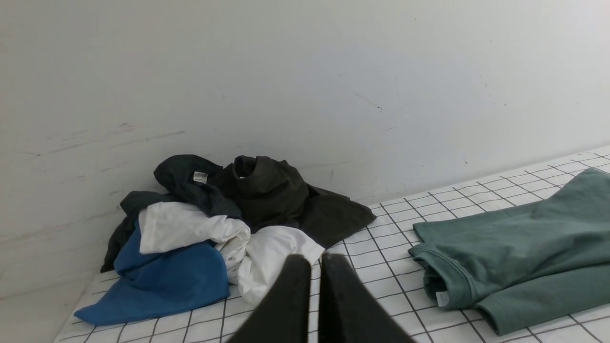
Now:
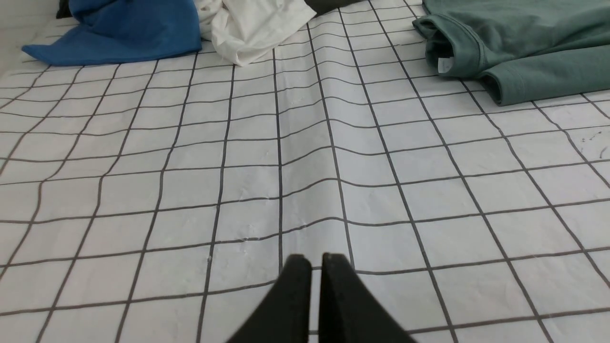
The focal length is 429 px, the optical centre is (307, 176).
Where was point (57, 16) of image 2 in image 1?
[101, 270]
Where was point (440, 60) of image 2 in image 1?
[438, 294]
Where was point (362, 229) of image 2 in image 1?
out of view
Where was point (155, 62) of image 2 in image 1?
[189, 313]
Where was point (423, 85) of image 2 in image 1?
[428, 317]
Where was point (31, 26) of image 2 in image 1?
[78, 281]
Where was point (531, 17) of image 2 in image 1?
[506, 248]
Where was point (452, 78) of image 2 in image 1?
[452, 309]
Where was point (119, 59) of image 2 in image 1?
[159, 314]
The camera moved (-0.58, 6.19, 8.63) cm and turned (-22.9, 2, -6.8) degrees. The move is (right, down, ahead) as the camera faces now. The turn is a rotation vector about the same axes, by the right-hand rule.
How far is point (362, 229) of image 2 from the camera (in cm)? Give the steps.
Match in image 1: out of view, so can't triangulate
Depth: about 29.4 cm
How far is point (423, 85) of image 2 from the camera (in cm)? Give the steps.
Match in image 1: (428, 317)
Lens distortion: small
Corrected for the turn = (428, 317) rotated by (22.9, -2, 6.8) degrees = (399, 152)
Disparity in y = 152 - 85 = 67 px
Pixels from centre = 152 - 176 = -24 px
Depth = (focal length * move down - pixels from centre * move ahead) / disparity = (429 * 6.19 - (-24) * 8.63) / 67 = (2655.51 - (-207.12)) / 67 = 2862.63 / 67 = 42.7 cm
